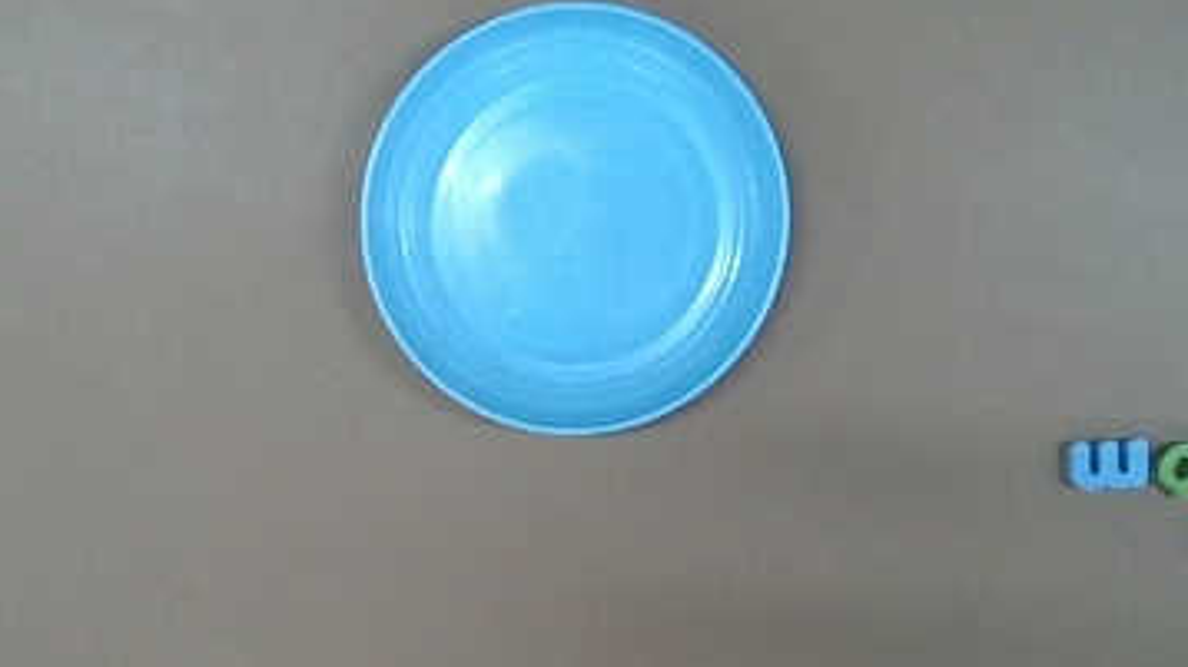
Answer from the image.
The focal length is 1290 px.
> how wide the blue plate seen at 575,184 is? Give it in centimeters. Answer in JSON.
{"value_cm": 20.0}
